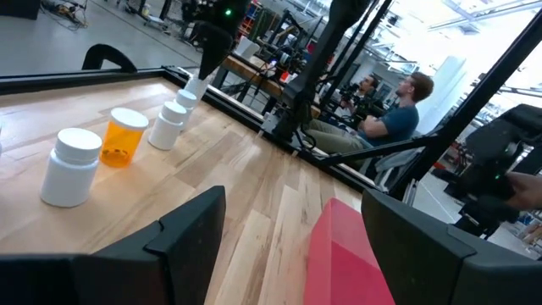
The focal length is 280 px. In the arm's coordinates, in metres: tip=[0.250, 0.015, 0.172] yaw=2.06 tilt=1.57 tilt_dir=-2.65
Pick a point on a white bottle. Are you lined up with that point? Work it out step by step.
White bottle: pixel (72, 166)
Going straight down, the gripper lands: below the picture
Error right in the picture ≈ -0.151 m
Error up in the picture ≈ 0.132 m
Picture right, in the arm's axes = (cos(yaw), sin(yaw)) = (cos(2.06), sin(2.06)) = (-0.470, 0.883)
Picture up, in the arm's axes = (-sin(yaw), cos(yaw)) = (-0.883, -0.470)
Move = error right × picture right + error up × picture up = -0.151 × (-0.470, 0.883) + 0.132 × (-0.883, -0.470) = (-0.046, -0.195) m
New position = tip + move = (0.250, 0.015) + (-0.046, -0.195) = (0.204, -0.180) m
Distance to move = √((-0.046)² + (-0.195)²) = 0.200 m
Lined up (within 0.02 m)? 0.200 ≥ 0.02, so no
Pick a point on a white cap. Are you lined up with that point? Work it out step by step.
White cap: pixel (129, 119)
Going straight down, the gripper lands: below the picture
Error right in the picture ≈ -0.156 m
Error up in the picture ≈ 0.236 m
Picture right, in the arm's axes = (cos(yaw), sin(yaw)) = (cos(2.06), sin(2.06)) = (-0.470, 0.883)
Picture up, in the arm's axes = (-sin(yaw), cos(yaw)) = (-0.883, -0.470)
Move = error right × picture right + error up × picture up = -0.156 × (-0.470, 0.883) + 0.236 × (-0.883, -0.470) = (-0.135, -0.249) m
New position = tip + move = (0.250, 0.015) + (-0.135, -0.249) = (0.115, -0.234) m
Distance to move = √((-0.135)² + (-0.249)²) = 0.283 m
Lined up (within 0.02 m)? 0.283 ≥ 0.02, so no
